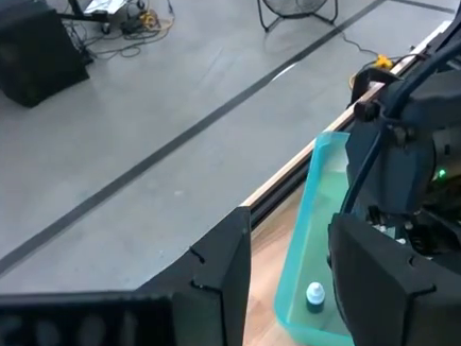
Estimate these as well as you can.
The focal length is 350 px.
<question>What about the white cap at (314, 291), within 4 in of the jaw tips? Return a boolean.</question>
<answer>false</answer>
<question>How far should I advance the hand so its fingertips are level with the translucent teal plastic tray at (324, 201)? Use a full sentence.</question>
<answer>Counting only the direction the gripper points, the translucent teal plastic tray at (324, 201) is ahead of the jaw tips by 12.6 in.</answer>
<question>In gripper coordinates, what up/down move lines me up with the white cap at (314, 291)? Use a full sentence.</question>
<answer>In gripper coordinates, the vertical correction needed to align with the white cap at (314, 291) is 7.0 in down.</answer>
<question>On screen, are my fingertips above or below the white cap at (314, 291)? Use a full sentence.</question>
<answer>In the shot, the fingertips are above the white cap at (314, 291).</answer>
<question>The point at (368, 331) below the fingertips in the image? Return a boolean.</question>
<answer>True.</answer>
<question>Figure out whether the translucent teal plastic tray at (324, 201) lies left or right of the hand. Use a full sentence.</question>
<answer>Horizontally, the translucent teal plastic tray at (324, 201) is offset from the gripper to the right.</answer>
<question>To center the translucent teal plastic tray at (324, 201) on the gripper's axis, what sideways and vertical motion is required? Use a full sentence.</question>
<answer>The in-plane displacement from the gripper axis to the translucent teal plastic tray at (324, 201) amounts to 2.8 in right and 5.9 in down.</answer>
